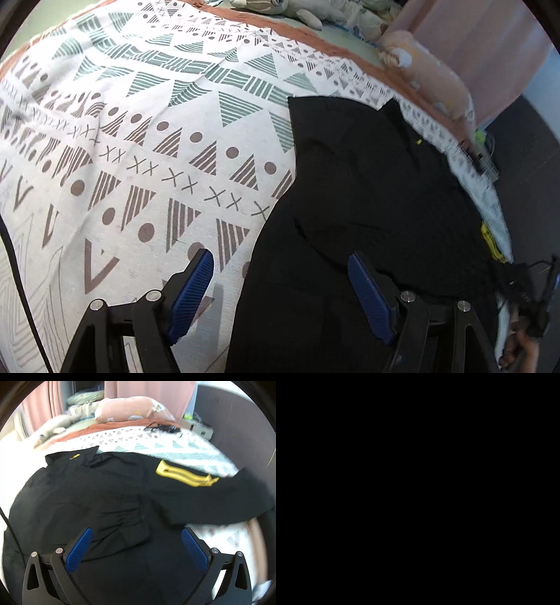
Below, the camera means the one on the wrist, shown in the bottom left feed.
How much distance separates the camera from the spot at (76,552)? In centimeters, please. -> about 6.9 cm
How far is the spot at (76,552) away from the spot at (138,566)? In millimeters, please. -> about 138 mm
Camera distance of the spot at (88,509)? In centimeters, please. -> about 23.8 cm
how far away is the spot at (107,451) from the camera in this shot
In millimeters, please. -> about 455 mm
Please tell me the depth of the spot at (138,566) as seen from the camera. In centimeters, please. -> about 16.8 cm
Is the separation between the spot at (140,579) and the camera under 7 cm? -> no
